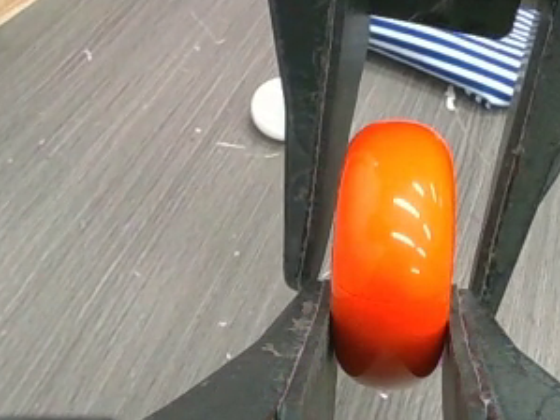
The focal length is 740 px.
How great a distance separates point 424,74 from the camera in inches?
19.56

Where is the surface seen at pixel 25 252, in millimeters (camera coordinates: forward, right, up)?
(403, -129, -22)

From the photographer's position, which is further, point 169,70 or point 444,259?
point 169,70

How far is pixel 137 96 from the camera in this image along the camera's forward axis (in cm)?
48.9

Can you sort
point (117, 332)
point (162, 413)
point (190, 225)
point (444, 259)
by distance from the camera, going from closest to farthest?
point (162, 413)
point (444, 259)
point (117, 332)
point (190, 225)

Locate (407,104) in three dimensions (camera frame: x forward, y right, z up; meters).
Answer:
(0.475, 0.084, 0.069)

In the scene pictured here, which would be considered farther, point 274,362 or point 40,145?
point 40,145

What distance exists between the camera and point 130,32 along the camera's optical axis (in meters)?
0.54

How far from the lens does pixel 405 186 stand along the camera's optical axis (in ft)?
0.39

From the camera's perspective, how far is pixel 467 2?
0.563 ft

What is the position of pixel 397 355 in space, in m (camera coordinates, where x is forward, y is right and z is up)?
(0.116, 0.019, -0.023)

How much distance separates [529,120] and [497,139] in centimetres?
33.0

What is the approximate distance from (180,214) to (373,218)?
1.006ft

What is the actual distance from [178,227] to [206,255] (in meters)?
0.03

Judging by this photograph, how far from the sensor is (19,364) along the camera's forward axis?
14.02 inches

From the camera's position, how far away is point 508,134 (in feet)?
0.46

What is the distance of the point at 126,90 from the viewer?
1.616ft

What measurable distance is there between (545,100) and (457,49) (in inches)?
14.10

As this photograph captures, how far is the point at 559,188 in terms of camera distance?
1.371 ft

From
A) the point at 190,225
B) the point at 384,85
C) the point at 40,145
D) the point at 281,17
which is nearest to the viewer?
the point at 281,17

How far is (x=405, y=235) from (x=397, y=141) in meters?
0.02

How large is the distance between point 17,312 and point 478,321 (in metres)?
0.31

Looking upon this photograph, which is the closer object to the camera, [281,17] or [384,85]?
[281,17]
